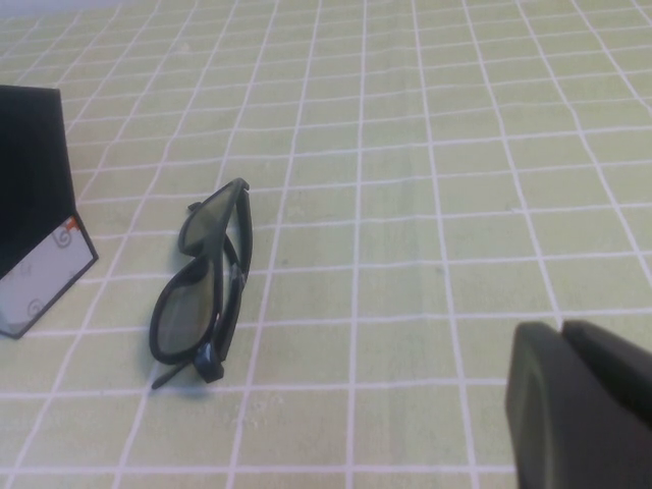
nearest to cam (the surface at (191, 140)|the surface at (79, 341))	surface at (79, 341)
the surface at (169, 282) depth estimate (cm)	34.1
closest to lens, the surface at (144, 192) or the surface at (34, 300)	surface at (34, 300)
